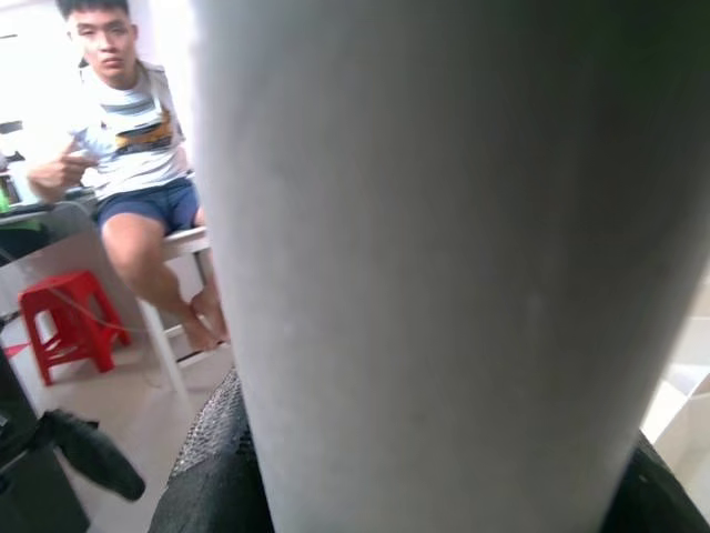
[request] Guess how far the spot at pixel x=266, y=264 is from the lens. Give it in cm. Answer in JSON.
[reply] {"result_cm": 5.0}
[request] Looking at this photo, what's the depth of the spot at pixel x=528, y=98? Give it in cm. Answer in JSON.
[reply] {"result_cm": 3.8}
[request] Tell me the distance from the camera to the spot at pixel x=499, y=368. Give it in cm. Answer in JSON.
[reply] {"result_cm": 4.9}
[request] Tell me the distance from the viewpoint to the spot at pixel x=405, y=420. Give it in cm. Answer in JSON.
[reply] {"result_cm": 5.3}
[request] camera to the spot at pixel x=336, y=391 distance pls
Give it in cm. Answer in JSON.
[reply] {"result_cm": 5.3}
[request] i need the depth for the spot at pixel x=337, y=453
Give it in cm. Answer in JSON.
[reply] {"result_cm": 5.6}
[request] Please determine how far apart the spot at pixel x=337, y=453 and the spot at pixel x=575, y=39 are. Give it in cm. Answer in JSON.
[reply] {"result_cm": 5.1}
